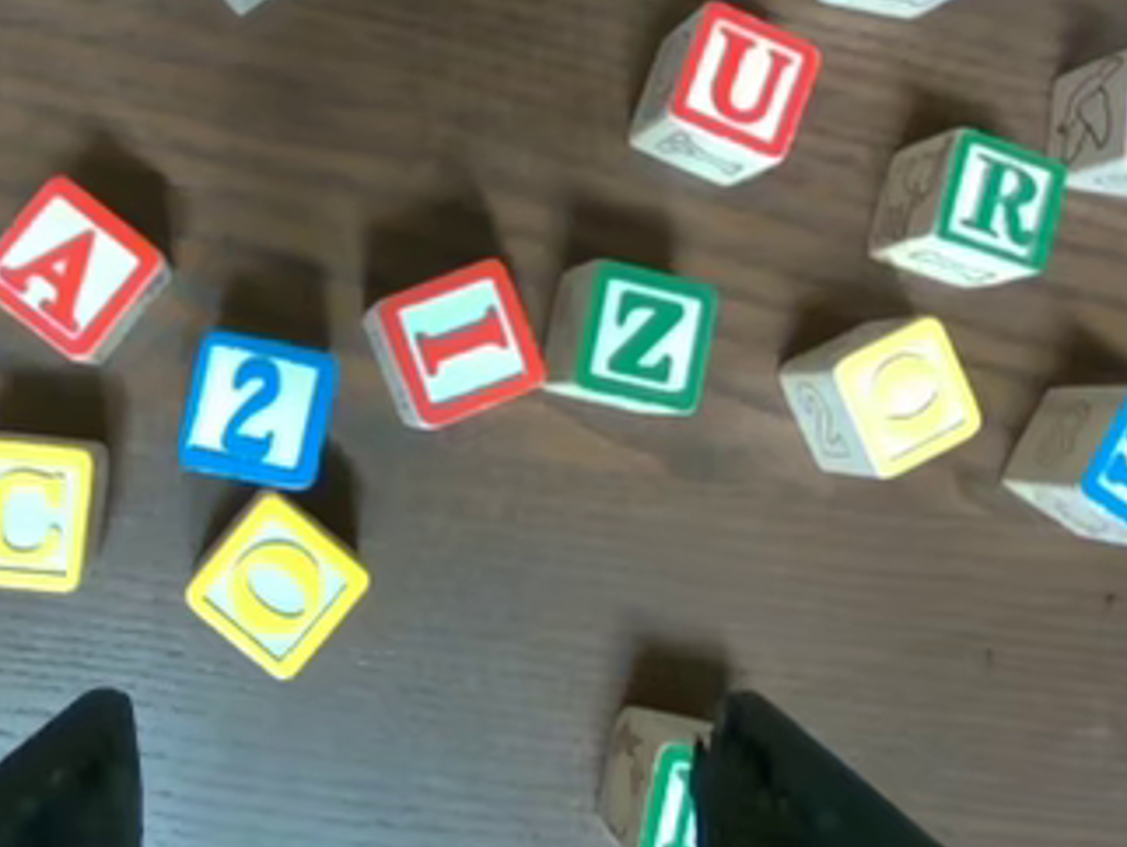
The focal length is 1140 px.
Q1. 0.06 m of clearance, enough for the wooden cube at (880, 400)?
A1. Yes

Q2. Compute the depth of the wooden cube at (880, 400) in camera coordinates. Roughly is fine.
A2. 26 cm

